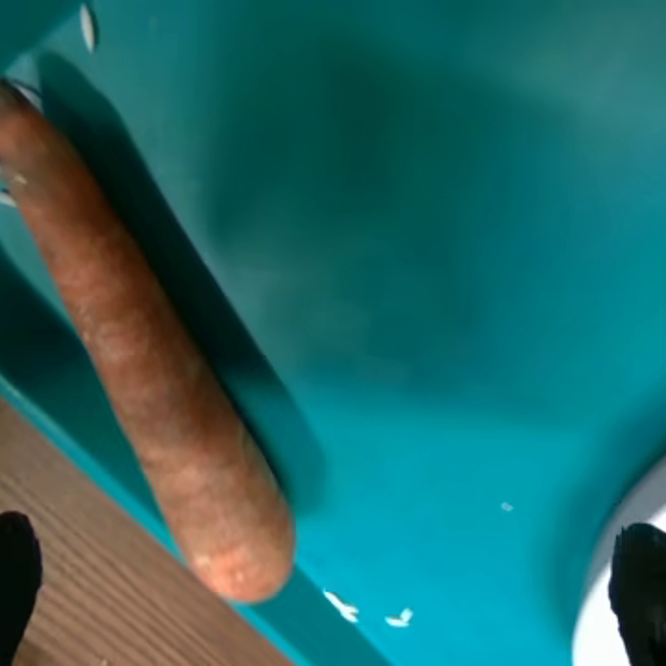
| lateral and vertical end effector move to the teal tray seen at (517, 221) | right 38 millimetres, up 40 millimetres |
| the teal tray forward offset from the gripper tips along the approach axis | 47 millimetres |
